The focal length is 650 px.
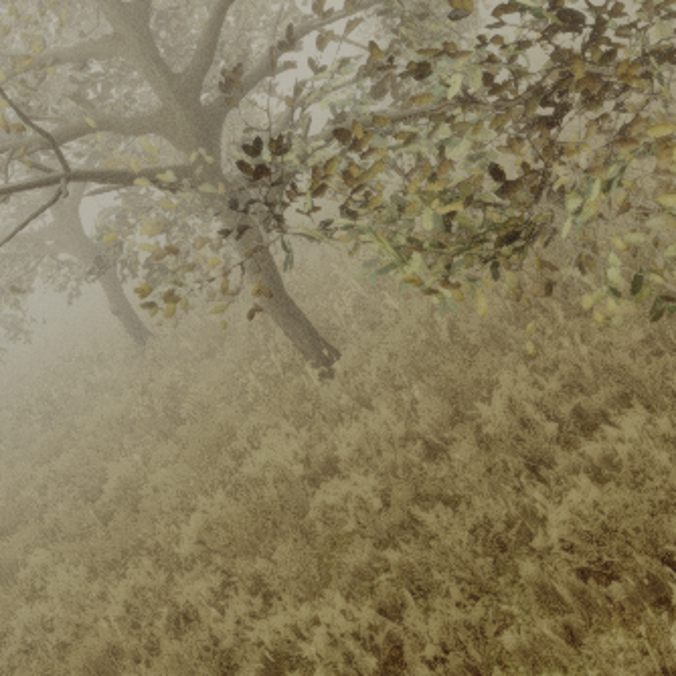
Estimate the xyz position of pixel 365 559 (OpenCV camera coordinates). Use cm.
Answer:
(15, 158, 500)

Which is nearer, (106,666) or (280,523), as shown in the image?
(106,666)

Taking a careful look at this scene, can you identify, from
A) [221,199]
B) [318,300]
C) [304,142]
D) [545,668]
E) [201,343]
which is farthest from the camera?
[201,343]

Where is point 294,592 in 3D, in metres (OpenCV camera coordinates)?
(-0.36, 1.79, 4.88)

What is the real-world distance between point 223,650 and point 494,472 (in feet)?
8.04

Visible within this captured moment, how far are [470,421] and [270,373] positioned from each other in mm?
2863

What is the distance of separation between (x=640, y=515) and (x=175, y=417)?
6881 millimetres

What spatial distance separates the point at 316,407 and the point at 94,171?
323 cm

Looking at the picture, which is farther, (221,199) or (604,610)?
(221,199)

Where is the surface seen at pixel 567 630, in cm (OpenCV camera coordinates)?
(120, 155, 390)

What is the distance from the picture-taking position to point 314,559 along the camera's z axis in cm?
503

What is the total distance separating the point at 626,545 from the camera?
3730 mm

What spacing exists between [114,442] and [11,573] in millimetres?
2182

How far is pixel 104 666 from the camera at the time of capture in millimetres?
5172

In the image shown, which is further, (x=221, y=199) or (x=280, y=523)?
(x=221, y=199)

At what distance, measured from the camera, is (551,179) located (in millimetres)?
4073

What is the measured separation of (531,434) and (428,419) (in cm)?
99

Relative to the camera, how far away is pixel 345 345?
26.7 ft

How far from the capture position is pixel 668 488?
13.1ft

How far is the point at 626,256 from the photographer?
6135 millimetres

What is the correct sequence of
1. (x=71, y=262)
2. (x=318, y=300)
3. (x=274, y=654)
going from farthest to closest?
(x=71, y=262), (x=318, y=300), (x=274, y=654)

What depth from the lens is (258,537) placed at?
18.4 ft
